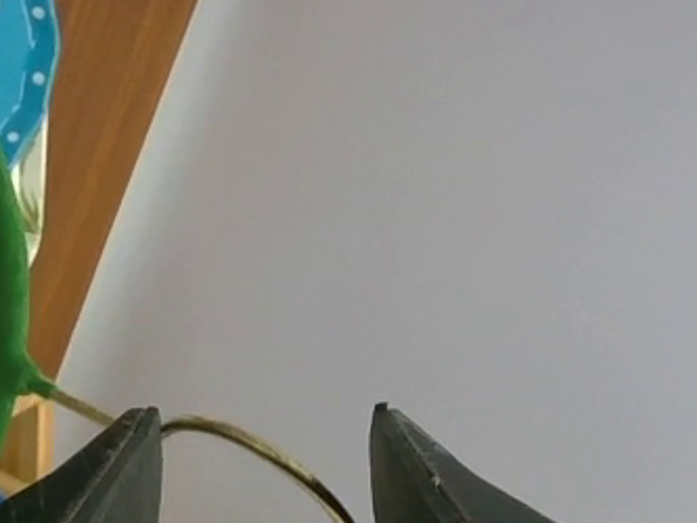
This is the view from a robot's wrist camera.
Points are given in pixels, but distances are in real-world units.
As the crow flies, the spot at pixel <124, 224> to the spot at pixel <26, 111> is 20.3 cm.
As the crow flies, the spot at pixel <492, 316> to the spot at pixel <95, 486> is 61.3 cm.
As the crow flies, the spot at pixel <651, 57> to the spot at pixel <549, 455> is 33.3 cm.
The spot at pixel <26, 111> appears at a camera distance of 57.2 cm.
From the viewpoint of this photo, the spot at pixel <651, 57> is 70.4 cm away.
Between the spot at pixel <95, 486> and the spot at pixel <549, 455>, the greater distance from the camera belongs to the spot at pixel <549, 455>.
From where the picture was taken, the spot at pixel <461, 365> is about 69.0 cm away.
